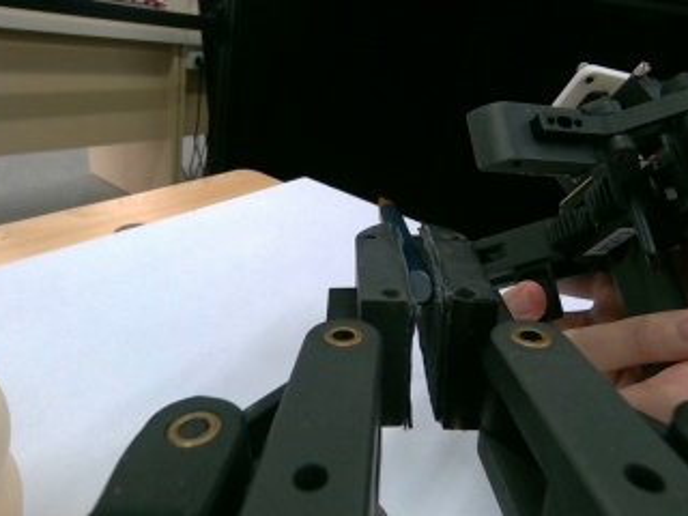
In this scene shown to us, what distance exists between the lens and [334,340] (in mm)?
74

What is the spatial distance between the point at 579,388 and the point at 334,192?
543mm

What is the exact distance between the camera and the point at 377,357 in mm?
69

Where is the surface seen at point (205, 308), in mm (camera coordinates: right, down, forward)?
(-101, 37, 343)

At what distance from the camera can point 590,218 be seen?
0.653 feet

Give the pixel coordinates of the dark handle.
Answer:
(392, 220)

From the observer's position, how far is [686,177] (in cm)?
16.1

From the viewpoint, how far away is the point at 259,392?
0.921 ft

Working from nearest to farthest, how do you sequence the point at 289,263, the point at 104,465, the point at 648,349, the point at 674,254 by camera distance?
the point at 648,349, the point at 674,254, the point at 104,465, the point at 289,263

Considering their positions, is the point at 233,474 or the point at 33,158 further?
the point at 33,158

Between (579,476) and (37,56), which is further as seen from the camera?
(37,56)

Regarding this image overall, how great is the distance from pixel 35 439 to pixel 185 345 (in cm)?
9.5

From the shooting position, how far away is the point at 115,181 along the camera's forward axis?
209.7 centimetres

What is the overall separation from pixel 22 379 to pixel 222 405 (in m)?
0.256

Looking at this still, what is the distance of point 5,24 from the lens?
120.7 cm

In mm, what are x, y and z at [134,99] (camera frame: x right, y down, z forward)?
(-724, -547, 1623)

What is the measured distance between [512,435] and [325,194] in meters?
0.521

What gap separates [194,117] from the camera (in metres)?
1.804
